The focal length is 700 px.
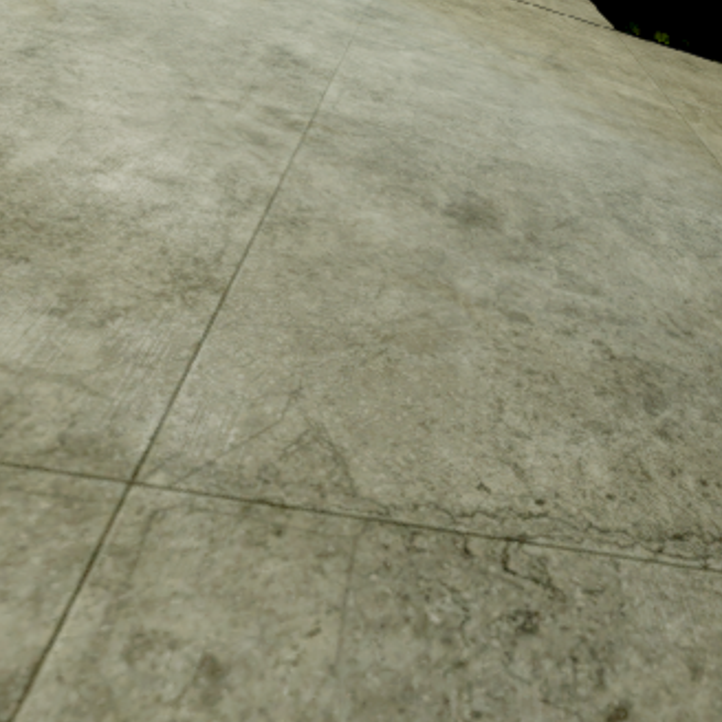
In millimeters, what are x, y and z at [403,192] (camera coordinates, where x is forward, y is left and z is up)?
(1501, -104, 352)

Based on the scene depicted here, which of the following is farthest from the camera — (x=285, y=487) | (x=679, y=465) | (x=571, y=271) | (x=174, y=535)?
(x=571, y=271)

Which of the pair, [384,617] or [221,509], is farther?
[221,509]

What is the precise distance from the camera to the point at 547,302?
1240 millimetres

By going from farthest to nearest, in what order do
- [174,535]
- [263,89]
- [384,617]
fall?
[263,89], [174,535], [384,617]

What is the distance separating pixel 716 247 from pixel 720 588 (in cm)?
110

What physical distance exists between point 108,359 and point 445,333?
1.54 ft

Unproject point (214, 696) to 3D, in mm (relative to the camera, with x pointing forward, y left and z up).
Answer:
(614, 115, -282)

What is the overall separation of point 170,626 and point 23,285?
0.56 metres

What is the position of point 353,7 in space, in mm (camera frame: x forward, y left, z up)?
(2741, -3, 1320)

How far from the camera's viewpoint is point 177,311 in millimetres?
1039

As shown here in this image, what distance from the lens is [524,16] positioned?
3.47 meters

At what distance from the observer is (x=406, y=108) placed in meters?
1.94

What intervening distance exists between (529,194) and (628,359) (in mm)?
634

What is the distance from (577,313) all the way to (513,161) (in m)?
0.70

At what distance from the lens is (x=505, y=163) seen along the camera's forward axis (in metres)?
1.76

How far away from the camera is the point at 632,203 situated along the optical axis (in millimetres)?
1726

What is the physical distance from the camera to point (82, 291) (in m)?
1.04

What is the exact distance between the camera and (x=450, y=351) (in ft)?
3.51

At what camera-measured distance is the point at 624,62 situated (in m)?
3.15

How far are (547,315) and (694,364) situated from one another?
0.91ft

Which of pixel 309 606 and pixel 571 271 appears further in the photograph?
pixel 571 271

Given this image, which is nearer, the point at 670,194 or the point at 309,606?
the point at 309,606
